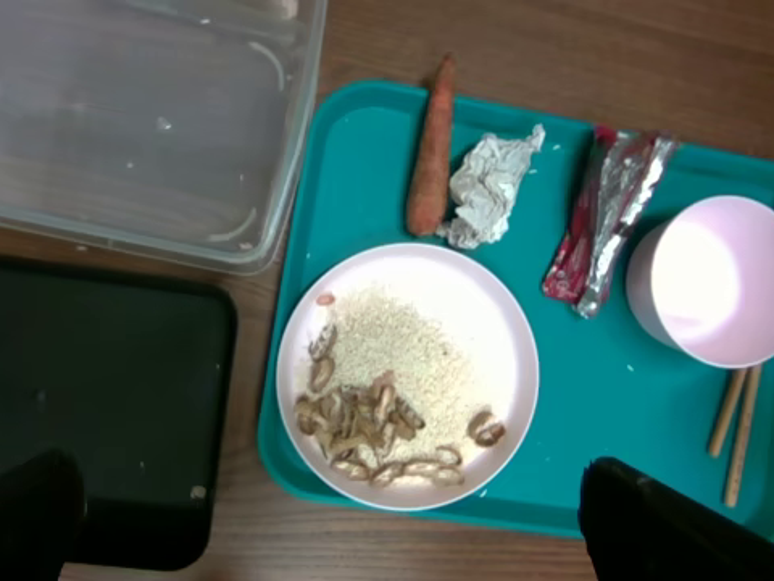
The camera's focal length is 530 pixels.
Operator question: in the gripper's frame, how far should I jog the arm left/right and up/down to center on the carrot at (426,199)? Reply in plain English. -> The gripper should go 0.064 meters right and 0.030 meters down.
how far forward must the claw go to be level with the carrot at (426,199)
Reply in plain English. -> Approx. 0.284 meters.
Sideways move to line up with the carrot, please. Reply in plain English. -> 0.064 meters right, more or less.
